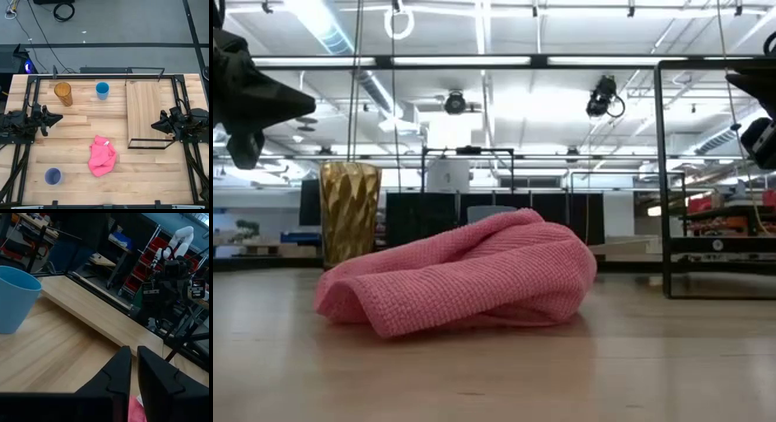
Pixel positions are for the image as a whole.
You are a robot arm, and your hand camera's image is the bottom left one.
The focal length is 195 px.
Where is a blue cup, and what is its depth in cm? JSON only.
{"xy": [11, 298], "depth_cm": 30.6}
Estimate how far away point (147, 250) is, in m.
4.28
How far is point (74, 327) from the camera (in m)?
0.48
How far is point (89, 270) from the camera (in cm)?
404.8
